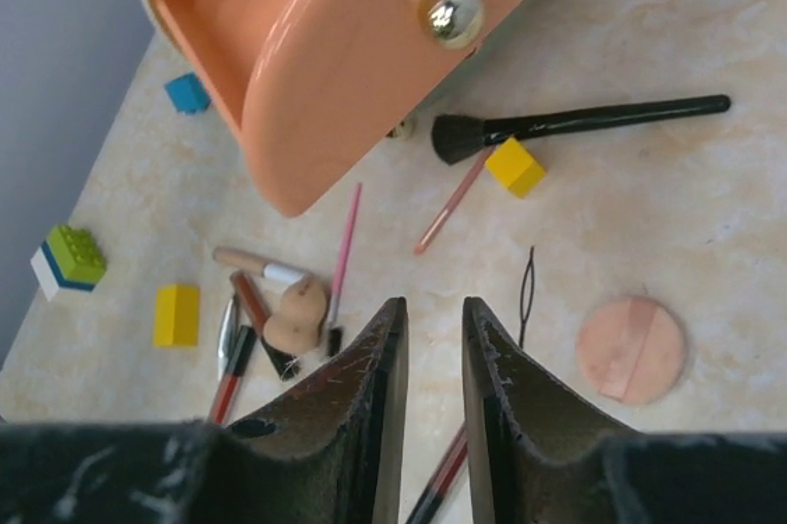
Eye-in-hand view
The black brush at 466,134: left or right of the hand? right
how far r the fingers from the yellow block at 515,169 approx. 239 mm
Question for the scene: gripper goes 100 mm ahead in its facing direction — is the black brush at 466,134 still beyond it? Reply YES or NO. YES
